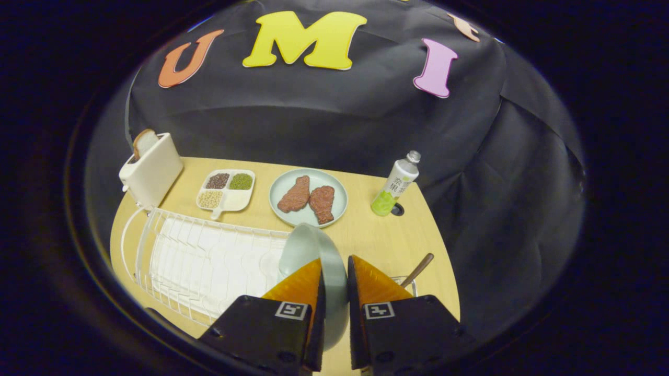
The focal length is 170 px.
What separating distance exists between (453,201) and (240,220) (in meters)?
0.97

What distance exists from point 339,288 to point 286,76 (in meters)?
0.60

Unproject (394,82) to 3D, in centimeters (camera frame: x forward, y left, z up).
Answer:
(42.7, -18.6, 42.2)

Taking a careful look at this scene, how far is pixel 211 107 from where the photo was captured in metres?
0.39

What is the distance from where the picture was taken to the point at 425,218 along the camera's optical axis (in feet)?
1.64

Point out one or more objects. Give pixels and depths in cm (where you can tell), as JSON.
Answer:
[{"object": "basket", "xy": [410, 283]}, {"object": "dish rack", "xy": [204, 261]}, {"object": "pale plate", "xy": [308, 250]}, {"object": "bench", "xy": [376, 235], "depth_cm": 41.4}]

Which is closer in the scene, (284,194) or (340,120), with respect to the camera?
(284,194)

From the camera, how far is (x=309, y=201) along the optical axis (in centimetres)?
44.1

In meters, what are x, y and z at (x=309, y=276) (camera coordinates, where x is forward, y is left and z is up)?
(0.108, 0.022, -0.071)

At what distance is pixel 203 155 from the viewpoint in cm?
54.0

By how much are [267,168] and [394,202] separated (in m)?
0.41

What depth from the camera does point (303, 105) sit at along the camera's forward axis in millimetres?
479

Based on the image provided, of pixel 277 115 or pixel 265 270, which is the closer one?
pixel 265 270

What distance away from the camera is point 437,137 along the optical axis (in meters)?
0.59

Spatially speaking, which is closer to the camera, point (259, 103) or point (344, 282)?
point (344, 282)

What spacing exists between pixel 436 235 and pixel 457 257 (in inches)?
18.19

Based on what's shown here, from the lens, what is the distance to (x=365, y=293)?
84 mm

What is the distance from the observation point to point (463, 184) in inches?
28.18
